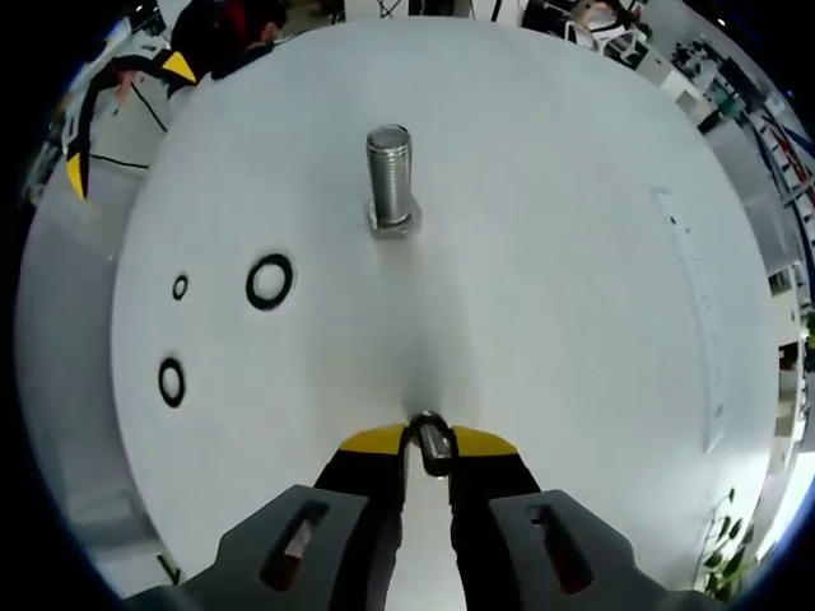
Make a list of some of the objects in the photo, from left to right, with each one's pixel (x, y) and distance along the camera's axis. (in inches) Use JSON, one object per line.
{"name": "black rubber ring", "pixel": [280, 260], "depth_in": 5.8}
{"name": "silver metal bolt", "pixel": [394, 211], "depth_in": 5.2}

